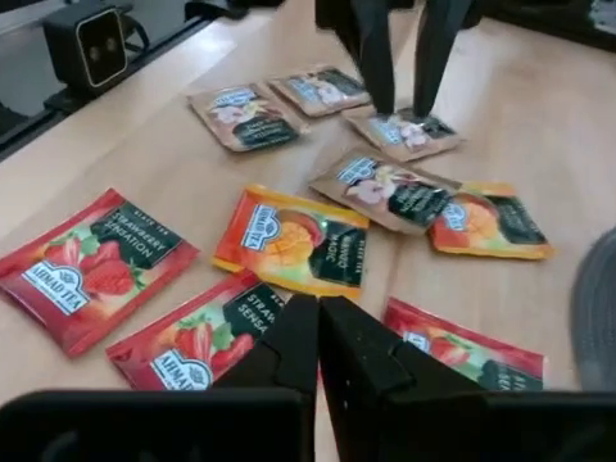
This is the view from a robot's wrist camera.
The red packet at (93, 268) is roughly 7 cm across.
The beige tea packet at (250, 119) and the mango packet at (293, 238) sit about 11 cm from each other.
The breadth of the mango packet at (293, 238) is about 7 cm.
